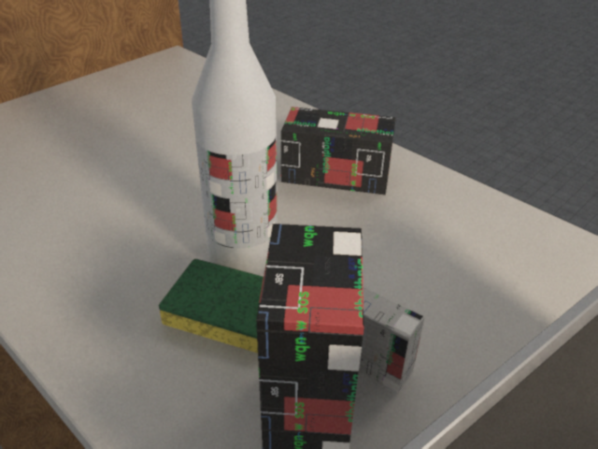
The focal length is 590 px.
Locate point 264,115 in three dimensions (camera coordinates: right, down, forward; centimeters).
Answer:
(-3.0, -9.6, 51.6)

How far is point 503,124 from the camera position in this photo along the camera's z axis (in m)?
2.78

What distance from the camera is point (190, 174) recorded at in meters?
0.77

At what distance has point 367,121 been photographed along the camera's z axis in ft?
2.40

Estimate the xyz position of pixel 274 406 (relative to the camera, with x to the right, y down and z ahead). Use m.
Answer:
(-0.017, 0.125, 0.404)

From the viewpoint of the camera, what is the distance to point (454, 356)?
54.0cm

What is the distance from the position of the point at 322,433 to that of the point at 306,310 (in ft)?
0.38

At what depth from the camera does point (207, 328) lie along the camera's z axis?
54.2 cm

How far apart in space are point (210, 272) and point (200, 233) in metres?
0.10

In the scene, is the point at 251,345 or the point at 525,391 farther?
the point at 251,345

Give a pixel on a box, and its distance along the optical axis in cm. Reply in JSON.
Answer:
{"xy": [310, 336], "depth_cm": 35.7}

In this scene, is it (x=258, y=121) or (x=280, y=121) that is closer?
(x=258, y=121)

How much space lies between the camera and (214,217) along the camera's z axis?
57.8 cm

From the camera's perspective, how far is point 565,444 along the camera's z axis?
1.088ft

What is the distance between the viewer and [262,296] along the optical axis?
1.201 ft

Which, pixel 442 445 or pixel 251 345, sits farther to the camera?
pixel 251 345

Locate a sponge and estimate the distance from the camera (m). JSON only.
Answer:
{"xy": [215, 304], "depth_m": 0.551}

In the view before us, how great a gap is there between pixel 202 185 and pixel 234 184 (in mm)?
43

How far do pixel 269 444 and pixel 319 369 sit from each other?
9.8cm
